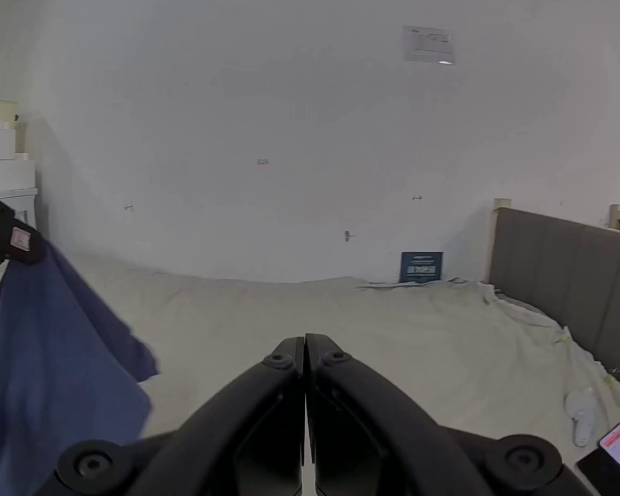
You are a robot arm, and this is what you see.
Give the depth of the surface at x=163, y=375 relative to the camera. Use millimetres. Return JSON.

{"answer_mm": 550}

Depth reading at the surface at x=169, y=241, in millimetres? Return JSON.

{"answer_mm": 1246}

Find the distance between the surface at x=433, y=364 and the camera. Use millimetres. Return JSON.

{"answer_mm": 605}

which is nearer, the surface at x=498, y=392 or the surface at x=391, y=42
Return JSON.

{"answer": "surface at x=498, y=392"}

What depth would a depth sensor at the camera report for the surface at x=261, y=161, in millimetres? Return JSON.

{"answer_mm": 1144}

